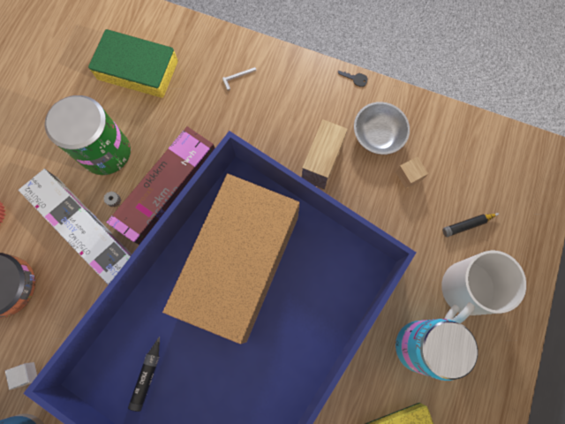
By my estimate, the sponge at (133, 63) is seven hundred fourteen millimetres from the camera.
The block at (20, 375) lies at roughly six hundred seventeen millimetres from the camera.
The distance from the block at (20, 375) to the gear at (109, 200) is two hundred fifty millimetres.
The distance between the lens and the gear at (109, 200) is six hundred ninety-one millimetres.
The segment joining the sponge at (133, 63) and the spot at (563, 230) has a length of six hundred ninety-six millimetres.
The spot at (141, 104) is at a depth of seven hundred thirty-six millimetres.
The spot at (87, 235) sits six hundred forty-seven millimetres from the camera.
